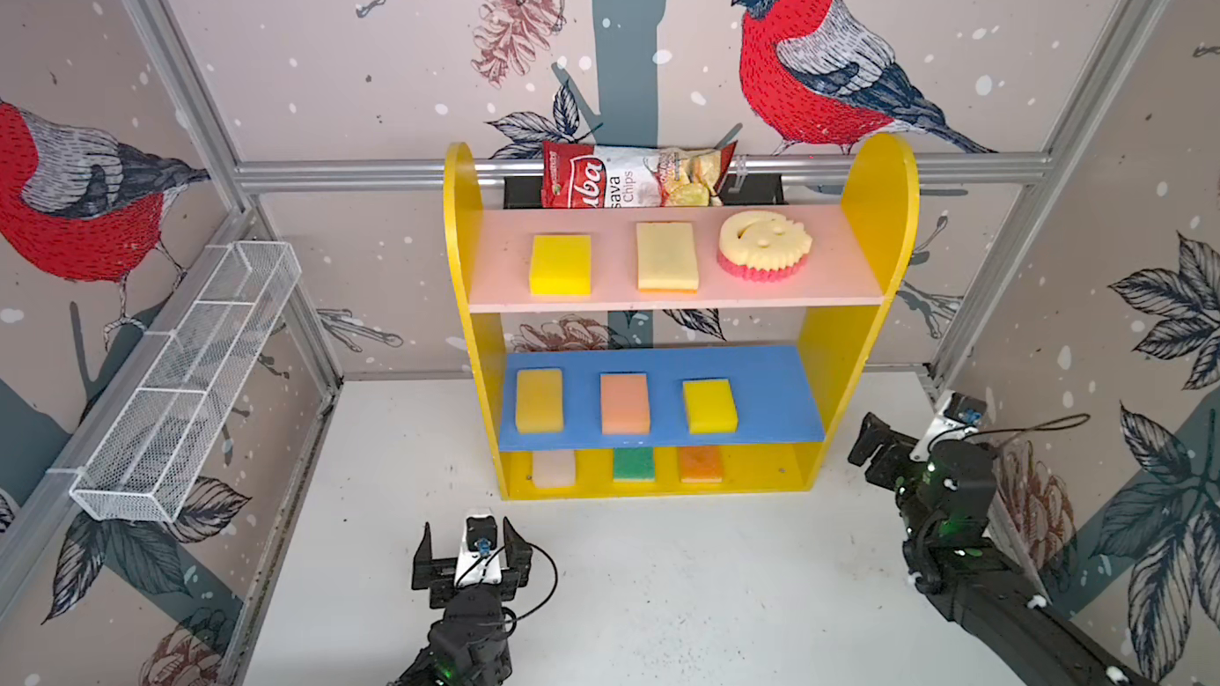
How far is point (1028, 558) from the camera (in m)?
1.031
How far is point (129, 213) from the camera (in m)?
0.777
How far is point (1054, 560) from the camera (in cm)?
97.9
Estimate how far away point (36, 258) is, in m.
0.645
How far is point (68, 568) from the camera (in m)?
0.679
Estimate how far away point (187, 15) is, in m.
0.799
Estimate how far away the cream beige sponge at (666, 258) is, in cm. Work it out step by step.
Endpoints: (633, 258), (698, 258)
Real span: about 7.8 cm
Apparent span = 698 - 633 = 65 px
Focal length: about 640 px
Depth = focal length * real span / apparent span = 640 * 7.8 / 65 = 76.8 cm
